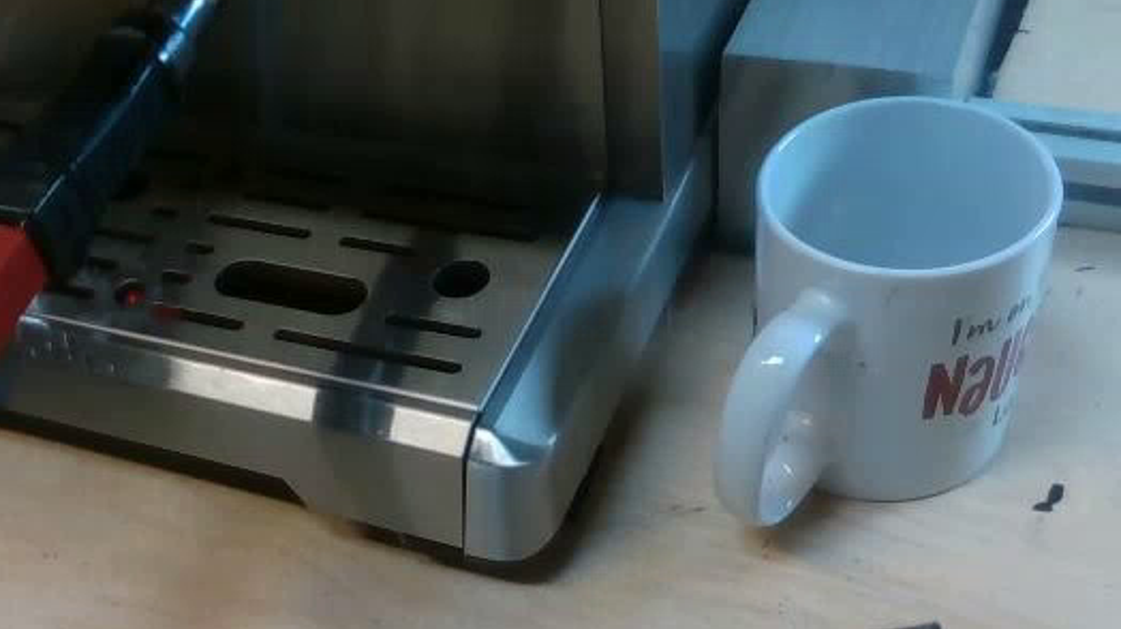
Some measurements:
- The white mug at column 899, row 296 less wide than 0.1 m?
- Yes.
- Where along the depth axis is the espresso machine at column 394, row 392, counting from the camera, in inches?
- Roughly 15.7 in.
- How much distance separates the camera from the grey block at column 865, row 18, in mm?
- Roughly 453 mm.
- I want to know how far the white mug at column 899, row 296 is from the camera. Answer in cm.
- Roughly 35.1 cm.
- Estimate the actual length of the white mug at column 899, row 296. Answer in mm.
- Roughly 123 mm.
